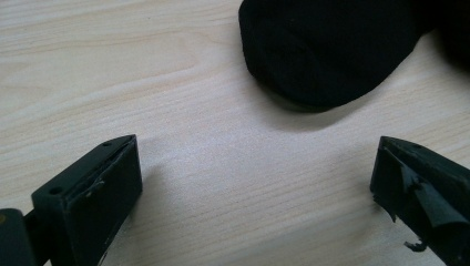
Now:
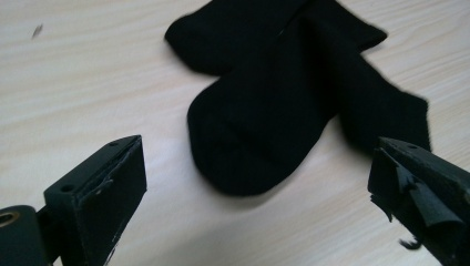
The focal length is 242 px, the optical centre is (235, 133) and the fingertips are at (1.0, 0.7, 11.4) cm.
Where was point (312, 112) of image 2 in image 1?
[399, 25]
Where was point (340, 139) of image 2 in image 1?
[440, 58]
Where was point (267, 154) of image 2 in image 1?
[342, 64]
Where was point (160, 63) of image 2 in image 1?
out of view
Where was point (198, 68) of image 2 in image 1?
out of view
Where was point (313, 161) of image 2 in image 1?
[401, 80]
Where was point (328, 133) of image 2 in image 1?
[422, 50]
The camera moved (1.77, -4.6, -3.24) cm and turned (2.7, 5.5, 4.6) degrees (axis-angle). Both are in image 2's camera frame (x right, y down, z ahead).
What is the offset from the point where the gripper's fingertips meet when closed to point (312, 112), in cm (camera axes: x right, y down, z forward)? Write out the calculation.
In image 1: (399, 25)
Lens distortion: small
With the camera's turn undone = (399, 25) rotated by (-2.7, -5.5, -4.6) degrees = (356, 33)
Parallax in y = 33 − 112 = -79 px
Pixels from centre = 33 − 133 = -100 px
Depth = (focal length × move down − pixels from centre × move ahead) ÷ parallax = (242 × (-4.6) − (-100) × (-3.24)) ÷ (-79) = (-1113.2 − 324) ÷ (-79) = -1437.2 ÷ (-79) = 18.2 cm
Right of the camera = (x − centre x) × depth ÷ focal length = (312 − 235) × 18.2 ÷ 242 = 5.8 cm
Down from the camera = (y − centre y) × depth ÷ focal length = (112 − 133) × 18.2 ÷ 242 = -1.6 cm
Offset = (right, down, depth) − fingertips = (5.8, -1.6, 18.2) − (1.0, 0.7, 11.4) = (4.8, -2.3, 6.8) cm
Would the fingertips close on that exact spot? no
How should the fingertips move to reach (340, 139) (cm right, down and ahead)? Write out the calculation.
In image 1: (440, 58)
Lens distortion: small
With the camera's turn undone = (440, 58) rotated by (-2.7, -5.5, -4.6) degrees = (395, 61)
Parallax in y = 61 − 139 = -78 px
Pixels from centre = 61 − 133 = -72 px
Depth = (focal length × move down − pixels from centre × move ahead) ÷ parallax = (242 × (-4.6) − (-72) × (-3.24)) ÷ (-78) = (-1113.2 − 233.28) ÷ (-78) = -1346.48 ÷ (-78) = 17.3 cm
Right of the camera = (x − centre x) × depth ÷ focal length = (340 − 235) × 17.3 ÷ 242 = 7.5 cm
Down from the camera = (y − centre y) × depth ÷ focal length = (139 − 133) × 17.3 ÷ 242 = 0.4 cm
Offset = (right, down, depth) − fingertips = (7.5, 0.4, 17.3) − (1.0, 0.7, 11.4) = (6.5, -0.3, 5.9) cm
Would the fingertips close on that exact spot? no
